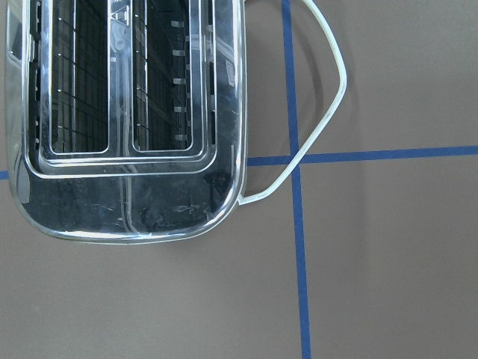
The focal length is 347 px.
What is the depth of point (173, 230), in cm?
21.2
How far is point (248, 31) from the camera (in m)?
0.403
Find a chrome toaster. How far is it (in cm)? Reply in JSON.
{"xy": [127, 112], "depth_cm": 21.5}
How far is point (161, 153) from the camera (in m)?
0.214
